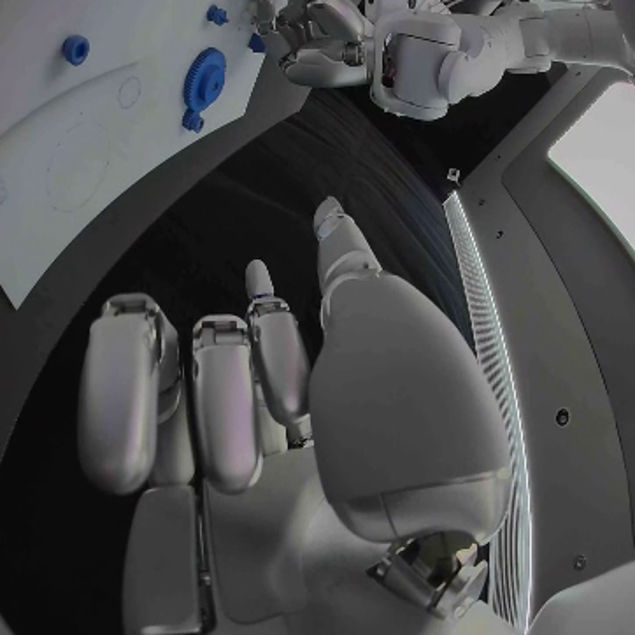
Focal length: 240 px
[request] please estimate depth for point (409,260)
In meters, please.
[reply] About 1.351m.
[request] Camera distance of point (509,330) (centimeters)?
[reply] About 124.5cm.
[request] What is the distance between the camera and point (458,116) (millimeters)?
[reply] About 2084mm.
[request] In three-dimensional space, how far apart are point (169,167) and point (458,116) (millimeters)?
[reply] About 3127mm.
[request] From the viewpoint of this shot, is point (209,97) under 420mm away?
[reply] Yes.
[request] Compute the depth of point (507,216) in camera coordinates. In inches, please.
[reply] About 63.4in.
